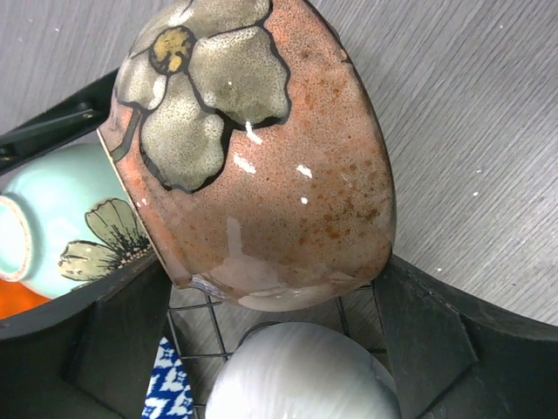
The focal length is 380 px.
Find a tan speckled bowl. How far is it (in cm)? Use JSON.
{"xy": [241, 134], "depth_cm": 9.5}
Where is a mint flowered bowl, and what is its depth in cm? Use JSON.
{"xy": [62, 233], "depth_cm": 22.4}
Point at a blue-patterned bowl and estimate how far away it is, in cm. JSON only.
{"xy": [174, 401], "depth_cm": 25.1}
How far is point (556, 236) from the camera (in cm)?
18.1
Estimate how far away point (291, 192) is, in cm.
9.6
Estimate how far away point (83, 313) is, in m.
0.082
